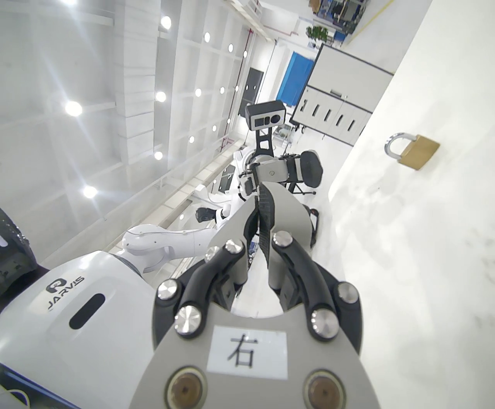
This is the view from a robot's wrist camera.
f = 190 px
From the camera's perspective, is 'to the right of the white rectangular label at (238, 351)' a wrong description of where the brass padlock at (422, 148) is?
no

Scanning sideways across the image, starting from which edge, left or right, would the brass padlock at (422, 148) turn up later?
left

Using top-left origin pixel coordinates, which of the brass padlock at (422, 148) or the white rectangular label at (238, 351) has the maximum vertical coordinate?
the white rectangular label

